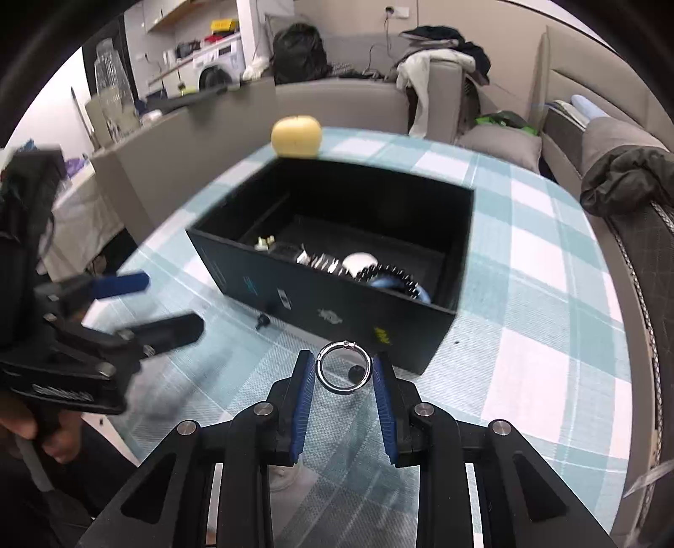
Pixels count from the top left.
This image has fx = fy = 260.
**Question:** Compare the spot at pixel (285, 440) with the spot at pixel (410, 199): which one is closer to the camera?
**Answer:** spot at pixel (285, 440)

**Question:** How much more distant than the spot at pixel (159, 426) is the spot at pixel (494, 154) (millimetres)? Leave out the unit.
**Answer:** 887

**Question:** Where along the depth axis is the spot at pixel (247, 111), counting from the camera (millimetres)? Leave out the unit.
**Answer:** 382

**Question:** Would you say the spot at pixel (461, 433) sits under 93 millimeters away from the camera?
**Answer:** Yes.

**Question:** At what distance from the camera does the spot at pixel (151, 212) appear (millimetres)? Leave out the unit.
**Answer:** 320

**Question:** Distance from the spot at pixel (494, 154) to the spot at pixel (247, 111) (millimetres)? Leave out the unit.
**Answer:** 1192

